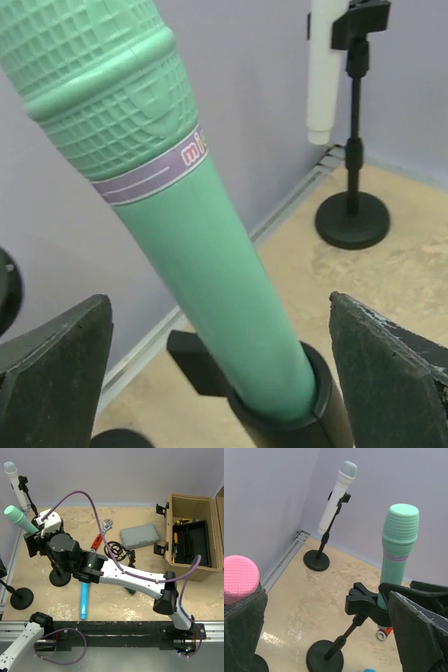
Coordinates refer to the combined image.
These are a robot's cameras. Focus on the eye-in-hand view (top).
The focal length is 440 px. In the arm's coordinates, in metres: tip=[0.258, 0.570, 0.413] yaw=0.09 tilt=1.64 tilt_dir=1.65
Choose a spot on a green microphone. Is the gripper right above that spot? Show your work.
Green microphone: at (189, 234)
Going straight down, the gripper lands at: (224, 353)
Offset right in the picture ≈ -0.002 m
Offset up in the picture ≈ 0.011 m
Picture right, in the arm's axes = (cos(yaw), sin(yaw)) = (cos(0.09), sin(0.09)) = (0.996, 0.090)
Picture up, in the arm's axes = (-sin(yaw), cos(yaw)) = (-0.090, 0.996)
Move = offset right · picture right + offset up · picture up = -0.002 · (0.996, 0.090) + 0.011 · (-0.090, 0.996) = (-0.003, 0.011) m
New position = tip + move = (0.258, 0.570) + (-0.003, 0.011) = (0.255, 0.581) m
Length of the move = √((-0.003)² + 0.011²) = 0.011 m
Lined up (within 0.02 m)? 0.011 < 0.02, so yes
